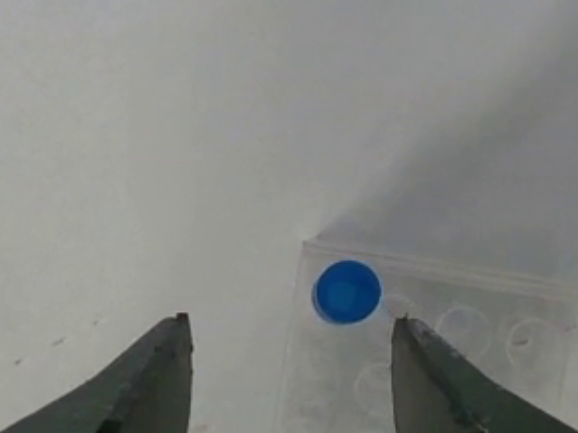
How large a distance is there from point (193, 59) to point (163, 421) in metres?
0.156

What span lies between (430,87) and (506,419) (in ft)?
0.541

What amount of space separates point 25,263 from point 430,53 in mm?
146

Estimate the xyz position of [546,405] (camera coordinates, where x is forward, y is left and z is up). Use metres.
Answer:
(0.238, -0.079, -0.058)

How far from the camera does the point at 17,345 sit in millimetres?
257

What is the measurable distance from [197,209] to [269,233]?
2.4 cm

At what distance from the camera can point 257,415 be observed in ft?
0.812

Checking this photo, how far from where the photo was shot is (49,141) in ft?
0.844

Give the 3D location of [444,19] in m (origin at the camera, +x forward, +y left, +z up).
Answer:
(0.243, -0.048, 0.061)

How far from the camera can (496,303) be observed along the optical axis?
24.0 cm

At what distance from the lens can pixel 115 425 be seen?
9.1 cm

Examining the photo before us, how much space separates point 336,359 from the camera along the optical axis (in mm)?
245

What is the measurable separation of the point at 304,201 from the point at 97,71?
79 millimetres

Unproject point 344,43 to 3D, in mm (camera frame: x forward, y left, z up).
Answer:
(247, -17, 54)

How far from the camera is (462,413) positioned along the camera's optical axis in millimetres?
95

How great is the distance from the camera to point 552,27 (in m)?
0.240

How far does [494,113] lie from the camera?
24.1cm

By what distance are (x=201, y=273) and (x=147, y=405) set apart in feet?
0.475
